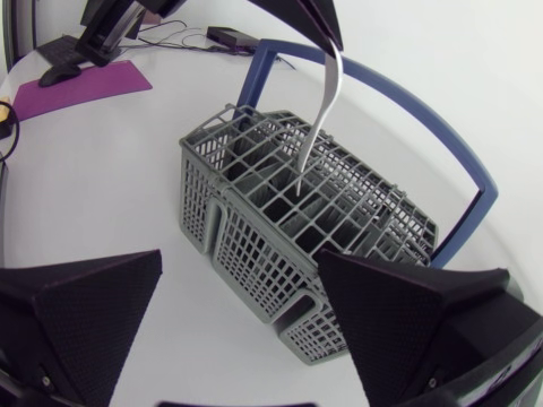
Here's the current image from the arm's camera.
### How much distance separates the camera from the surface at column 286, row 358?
Approximately 21.6 centimetres.

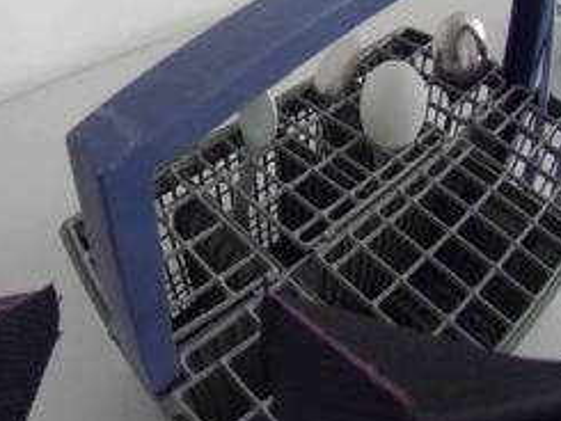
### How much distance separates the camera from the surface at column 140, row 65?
Approximately 47.0 centimetres.

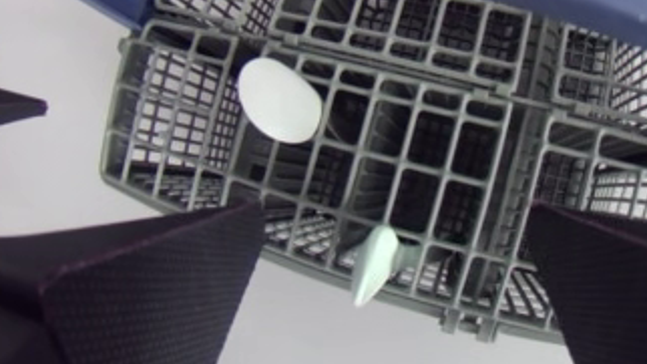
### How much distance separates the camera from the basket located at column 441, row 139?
Approximately 14.4 centimetres.

